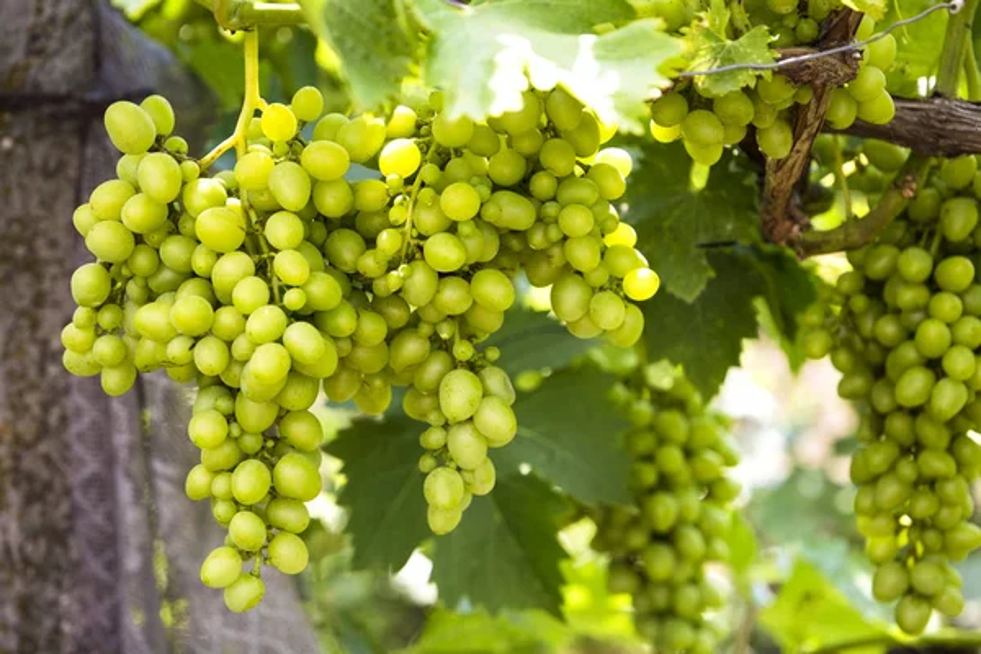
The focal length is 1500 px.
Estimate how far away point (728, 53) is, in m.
0.57
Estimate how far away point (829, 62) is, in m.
0.57
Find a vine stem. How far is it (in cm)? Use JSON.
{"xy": [246, 105], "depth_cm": 57.6}
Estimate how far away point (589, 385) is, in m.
0.95
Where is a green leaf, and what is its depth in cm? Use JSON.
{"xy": [687, 215], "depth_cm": 80.9}
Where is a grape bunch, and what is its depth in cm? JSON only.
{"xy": [347, 290], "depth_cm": 57.9}
